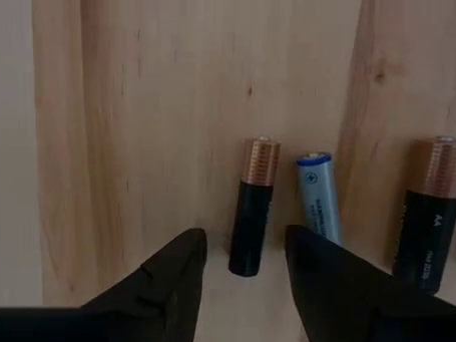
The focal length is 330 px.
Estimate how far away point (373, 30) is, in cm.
9.2
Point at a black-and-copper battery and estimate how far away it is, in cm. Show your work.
Pixel: (262, 148)
Edges: (243, 276), (264, 136)
Apparent span = sqrt((264 - 243)**2 + (276 - 136)**2) = 142 px
True span ~ 4.4 cm
Depth = focal length * true span / apparent span = 330 * 4.4 / 142 = 10.2 cm
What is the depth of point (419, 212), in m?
0.096
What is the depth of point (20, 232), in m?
0.102
